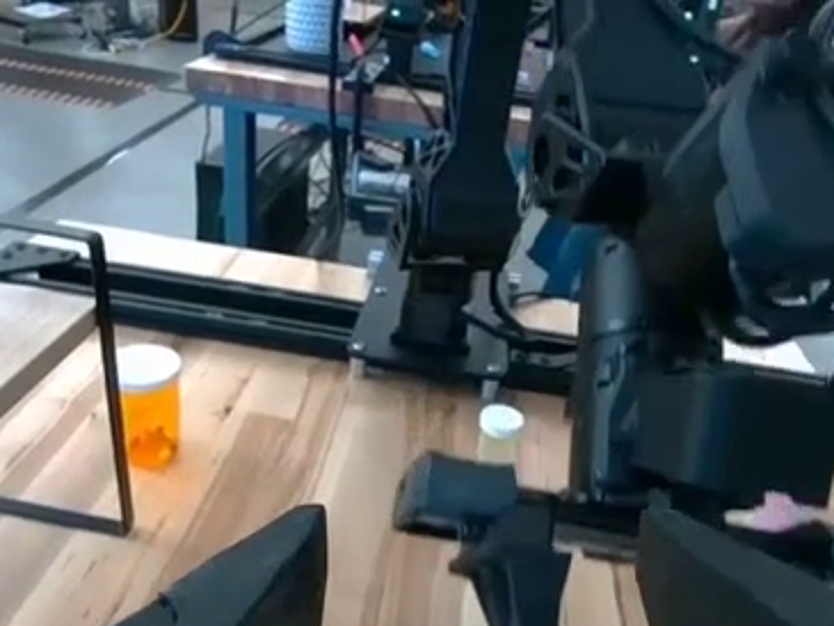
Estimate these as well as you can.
- how far forward must the claw go to be level with the yellowish medicine bottle at [147, 362]
Roughly is fine.
- 334 millimetres more.
- How much left-right adjustment before the fingers are lined up with the yellowish medicine bottle at [147, 362]? Roughly is fine.
- Roughly 183 millimetres left.
